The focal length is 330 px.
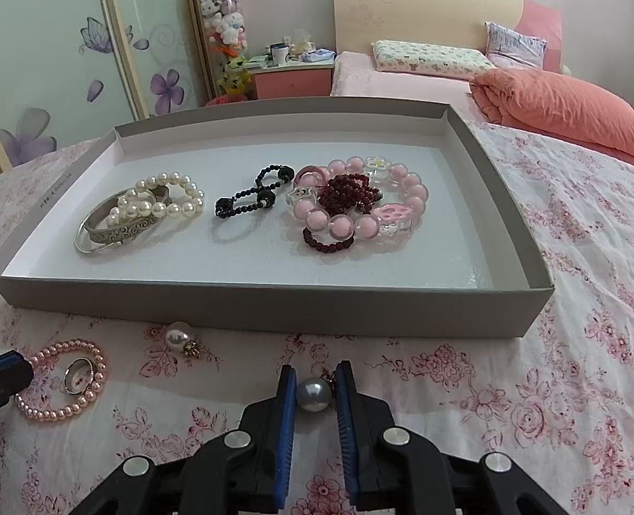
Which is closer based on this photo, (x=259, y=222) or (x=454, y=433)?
(x=454, y=433)

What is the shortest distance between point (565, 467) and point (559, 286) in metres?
0.099

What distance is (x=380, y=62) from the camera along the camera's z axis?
4.797ft

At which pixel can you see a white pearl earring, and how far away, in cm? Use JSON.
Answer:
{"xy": [178, 337], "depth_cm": 13.2}

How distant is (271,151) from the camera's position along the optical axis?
259mm

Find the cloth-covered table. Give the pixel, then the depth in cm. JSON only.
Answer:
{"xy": [586, 400], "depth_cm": 10.2}

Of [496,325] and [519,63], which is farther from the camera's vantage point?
[519,63]

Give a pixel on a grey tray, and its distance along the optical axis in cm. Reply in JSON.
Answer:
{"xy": [262, 307], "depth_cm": 12.6}

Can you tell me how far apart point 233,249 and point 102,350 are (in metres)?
0.091

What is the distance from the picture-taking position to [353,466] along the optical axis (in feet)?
0.223

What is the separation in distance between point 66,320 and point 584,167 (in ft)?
1.485

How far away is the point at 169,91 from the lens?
62.09 inches

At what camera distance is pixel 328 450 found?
10.5 cm

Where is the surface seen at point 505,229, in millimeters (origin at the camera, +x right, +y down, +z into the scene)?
(98, -17, 154)

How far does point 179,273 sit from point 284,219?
0.223ft

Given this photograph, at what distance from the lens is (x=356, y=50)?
175.7 centimetres

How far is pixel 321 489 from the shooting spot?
3.73 inches

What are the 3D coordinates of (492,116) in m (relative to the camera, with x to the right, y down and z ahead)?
(0.648, -0.543, 1.043)

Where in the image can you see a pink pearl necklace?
(62, 405)

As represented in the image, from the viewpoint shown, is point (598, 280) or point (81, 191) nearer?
point (598, 280)

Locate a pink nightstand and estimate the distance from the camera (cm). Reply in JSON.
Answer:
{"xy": [292, 78], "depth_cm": 169.6}

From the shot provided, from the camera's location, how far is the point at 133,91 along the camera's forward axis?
1.263m

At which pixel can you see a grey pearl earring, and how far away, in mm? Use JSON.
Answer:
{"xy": [314, 392], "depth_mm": 113}
